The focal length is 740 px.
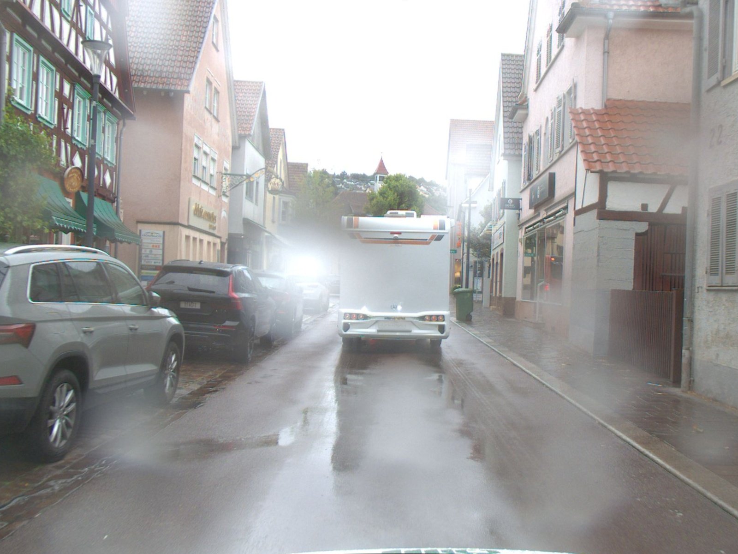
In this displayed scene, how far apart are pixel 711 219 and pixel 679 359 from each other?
103 inches

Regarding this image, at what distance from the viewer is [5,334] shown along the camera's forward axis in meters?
5.20

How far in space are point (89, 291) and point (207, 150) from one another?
26.2m

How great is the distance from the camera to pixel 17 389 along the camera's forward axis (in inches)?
213

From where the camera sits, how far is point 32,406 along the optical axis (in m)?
5.52

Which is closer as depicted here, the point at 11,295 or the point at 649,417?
the point at 11,295

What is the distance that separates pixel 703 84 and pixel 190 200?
21569 mm

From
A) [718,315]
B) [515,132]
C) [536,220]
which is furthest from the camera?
[515,132]

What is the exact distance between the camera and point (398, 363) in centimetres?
1415

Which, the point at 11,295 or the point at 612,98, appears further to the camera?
the point at 612,98

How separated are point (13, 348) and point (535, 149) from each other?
21.8 metres

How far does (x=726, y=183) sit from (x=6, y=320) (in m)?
8.20

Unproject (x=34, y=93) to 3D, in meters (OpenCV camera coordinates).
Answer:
(-7.11, -3.73, 16.14)

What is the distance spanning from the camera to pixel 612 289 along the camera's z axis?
48.9ft

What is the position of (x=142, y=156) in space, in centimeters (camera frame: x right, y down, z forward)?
(-807, -410, 2690)

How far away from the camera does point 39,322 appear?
5519 millimetres

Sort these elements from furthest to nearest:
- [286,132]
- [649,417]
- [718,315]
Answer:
[286,132] > [718,315] > [649,417]

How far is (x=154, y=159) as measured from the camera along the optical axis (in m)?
26.9

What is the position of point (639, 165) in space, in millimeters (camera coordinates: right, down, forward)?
(5473, -2159, 14837)

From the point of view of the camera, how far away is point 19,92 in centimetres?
1549

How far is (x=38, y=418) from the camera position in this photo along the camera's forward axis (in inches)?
216

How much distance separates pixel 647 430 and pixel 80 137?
16997mm
